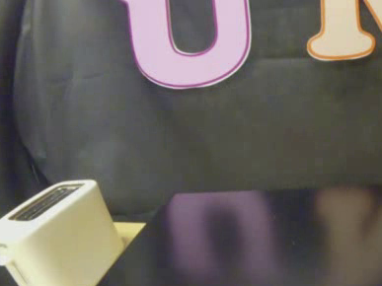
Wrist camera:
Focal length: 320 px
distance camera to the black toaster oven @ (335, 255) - 0.182 m.
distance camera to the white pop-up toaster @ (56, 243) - 0.421 m.
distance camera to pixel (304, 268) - 0.176 m.
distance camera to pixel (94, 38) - 0.668 m.
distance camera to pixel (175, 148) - 0.667 m.
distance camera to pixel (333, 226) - 0.216 m.
